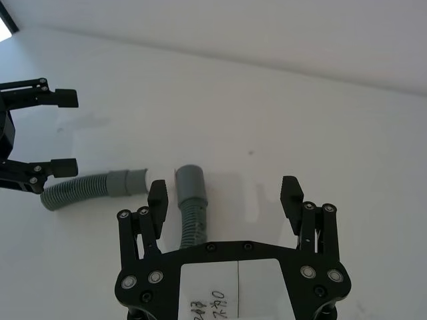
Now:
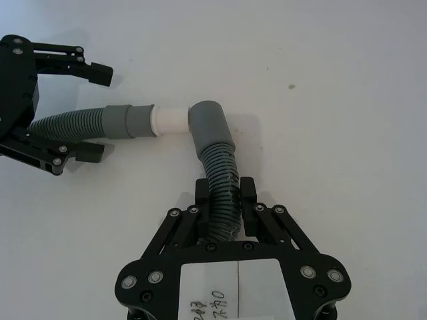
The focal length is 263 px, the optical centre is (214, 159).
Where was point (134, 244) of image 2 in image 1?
hidden
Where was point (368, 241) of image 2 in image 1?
hidden
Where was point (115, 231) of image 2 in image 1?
[106, 286]
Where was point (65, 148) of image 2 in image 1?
moved
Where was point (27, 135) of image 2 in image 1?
moved
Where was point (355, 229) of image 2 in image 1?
hidden
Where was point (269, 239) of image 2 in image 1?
hidden
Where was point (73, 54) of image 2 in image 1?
moved
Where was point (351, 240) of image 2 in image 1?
hidden
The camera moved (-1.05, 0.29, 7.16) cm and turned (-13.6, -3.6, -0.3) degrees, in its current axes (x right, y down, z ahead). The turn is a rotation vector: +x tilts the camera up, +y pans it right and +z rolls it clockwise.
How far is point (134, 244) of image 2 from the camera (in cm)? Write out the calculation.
Same point in image 1: hidden, so can't triangulate
Estimated depth ~ 19.1 cm
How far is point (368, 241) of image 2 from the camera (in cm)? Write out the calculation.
Same point in image 1: hidden, so can't triangulate
Estimated depth ~ 16.9 cm
